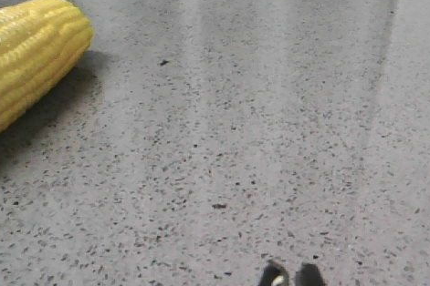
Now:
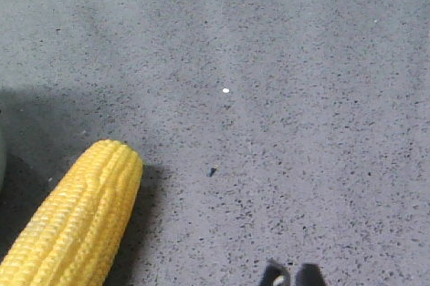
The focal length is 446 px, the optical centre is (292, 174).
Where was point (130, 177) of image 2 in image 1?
[76, 31]
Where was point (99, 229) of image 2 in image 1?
[32, 49]
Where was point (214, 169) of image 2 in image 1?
[166, 61]
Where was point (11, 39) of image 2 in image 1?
out of view
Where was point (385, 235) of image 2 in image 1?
[332, 120]
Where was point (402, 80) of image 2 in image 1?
[361, 33]
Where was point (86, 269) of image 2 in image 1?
[8, 73]
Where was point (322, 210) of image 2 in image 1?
[272, 98]
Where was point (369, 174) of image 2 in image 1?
[322, 82]
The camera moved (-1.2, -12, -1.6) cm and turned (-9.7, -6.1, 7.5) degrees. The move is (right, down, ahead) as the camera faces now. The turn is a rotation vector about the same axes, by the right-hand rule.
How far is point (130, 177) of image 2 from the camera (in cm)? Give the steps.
In image 1: (76, 31)
Lens distortion: small
With the camera's turn undone = (76, 31) rotated by (9.7, 6.1, -7.5) degrees = (98, -20)
Shift in y = -20 - 177 = -197 px
Pixels from centre = -20 - 174 = -194 px
Depth = (focal length × move down - pixels from centre × move ahead) / shift = (446 × (-12) - (-194) × (-1.6)) / (-197) = (-5352 - 310.4) / (-197) = -5662.4 / (-197) = 28.7 cm
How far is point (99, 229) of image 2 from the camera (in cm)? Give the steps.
In image 1: (32, 49)
Lens distortion: small
With the camera's turn undone = (32, 49) rotated by (9.7, 6.1, -7.5) degrees = (61, 6)
Shift in y = 6 - 229 = -223 px
Pixels from centre = 6 - 174 = -168 px
Depth = (focal length × move down - pixels from centre × move ahead) / shift = (446 × (-12) - (-168) × (-1.6)) / (-223) = (-5352 - 268.8) / (-223) = -5620.8 / (-223) = 25.2 cm
